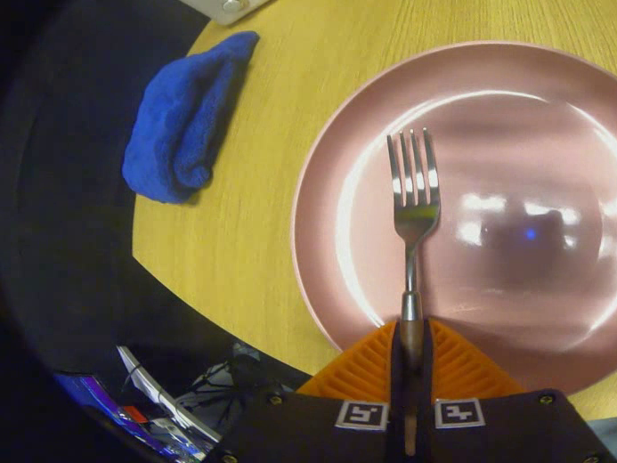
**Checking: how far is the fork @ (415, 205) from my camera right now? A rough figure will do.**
about 13 centimetres

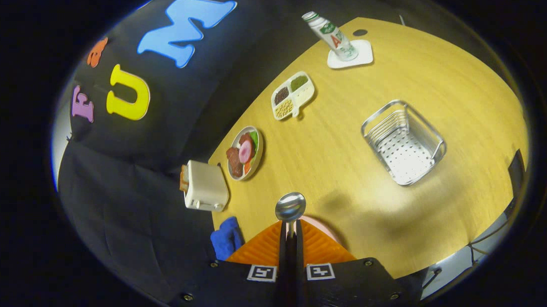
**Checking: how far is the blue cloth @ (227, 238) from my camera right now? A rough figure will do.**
about 41 centimetres

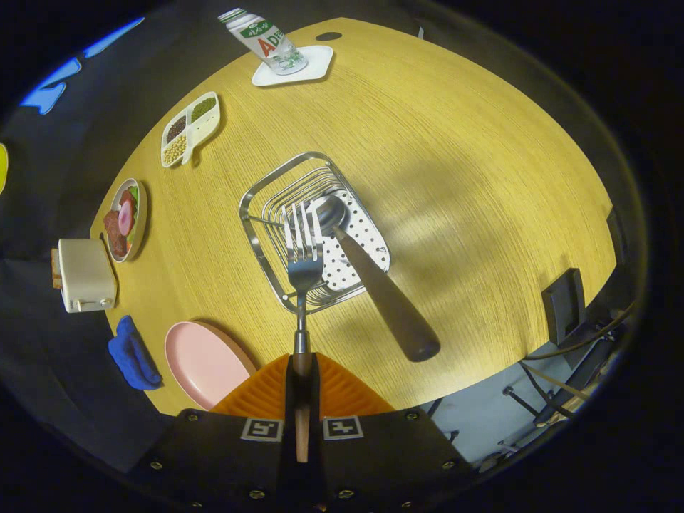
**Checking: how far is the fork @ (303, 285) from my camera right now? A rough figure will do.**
about 14 centimetres

